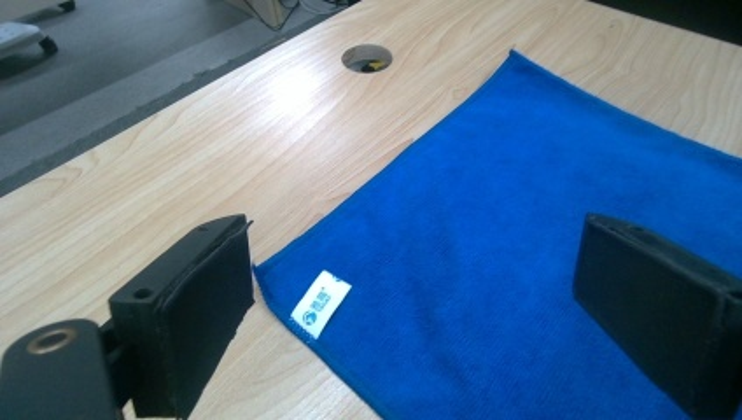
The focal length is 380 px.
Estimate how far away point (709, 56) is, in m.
0.361
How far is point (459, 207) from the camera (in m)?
0.257
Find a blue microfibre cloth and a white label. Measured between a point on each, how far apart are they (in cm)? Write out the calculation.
Blue microfibre cloth: at (459, 338), depth ~ 20.3 cm
White label: at (322, 298), depth ~ 21.9 cm
Gap across the image ~ 7.7 cm
Depth gap = 21.9 - 20.3 = 1.6 cm
Straight-line distance = sqrt(gap across the image**2 + depth gap**2) = sqrt(7.7**2 + 1.6**2) = 7.9 cm
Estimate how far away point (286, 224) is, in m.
0.253
